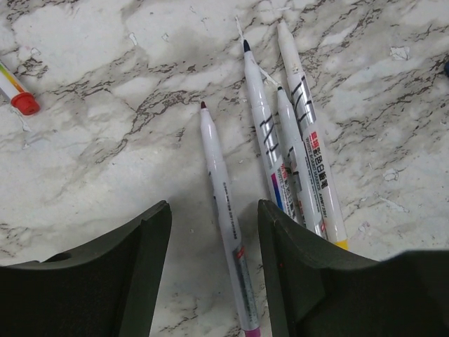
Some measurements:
The depth of the white pen at (x=229, y=228) is 0.154 m.
To line the gripper up with the white pen at (x=229, y=228), it needs to move 0.009 m right.
